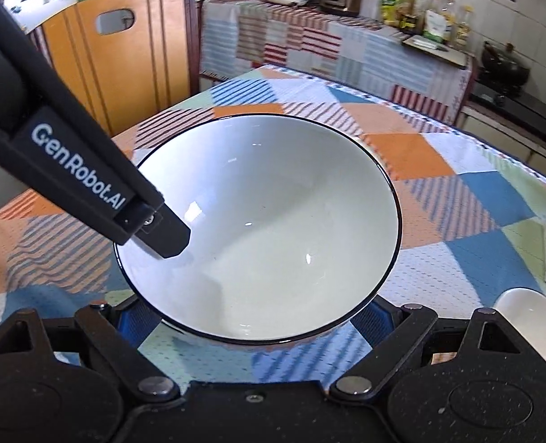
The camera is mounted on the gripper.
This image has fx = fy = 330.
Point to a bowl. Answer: (267, 233)
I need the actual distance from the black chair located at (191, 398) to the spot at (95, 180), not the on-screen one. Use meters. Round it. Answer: I don't see the black chair anywhere in the frame.
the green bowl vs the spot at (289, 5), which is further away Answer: I don't see any green bowl in this image.
